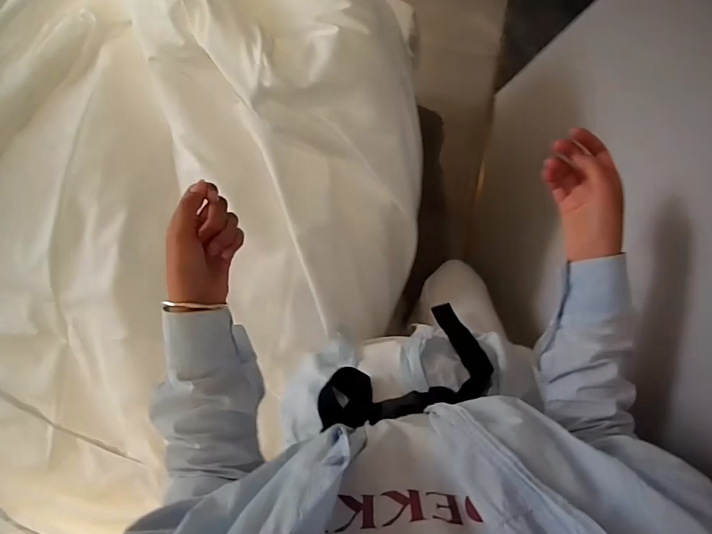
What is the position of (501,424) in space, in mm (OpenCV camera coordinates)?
(107, 115, 298)

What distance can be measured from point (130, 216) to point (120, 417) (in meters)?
0.41

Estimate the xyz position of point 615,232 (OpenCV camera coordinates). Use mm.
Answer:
(238, -32, 354)

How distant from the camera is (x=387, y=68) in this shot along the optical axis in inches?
23.54

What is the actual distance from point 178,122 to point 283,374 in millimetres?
458

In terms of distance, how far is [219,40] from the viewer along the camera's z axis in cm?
57.5

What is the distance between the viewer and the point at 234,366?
0.38 meters

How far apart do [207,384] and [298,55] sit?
1.487ft

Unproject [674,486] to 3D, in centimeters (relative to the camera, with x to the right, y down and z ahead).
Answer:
(19.3, 13.2, 19.0)

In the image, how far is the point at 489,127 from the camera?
1.32 metres

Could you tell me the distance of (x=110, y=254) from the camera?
27.15 inches

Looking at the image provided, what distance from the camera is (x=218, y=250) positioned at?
392mm

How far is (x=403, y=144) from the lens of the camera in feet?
2.16

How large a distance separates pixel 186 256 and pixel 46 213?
0.56m

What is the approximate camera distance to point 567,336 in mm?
373

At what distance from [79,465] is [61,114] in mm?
752

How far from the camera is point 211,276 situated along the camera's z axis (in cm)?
38.2
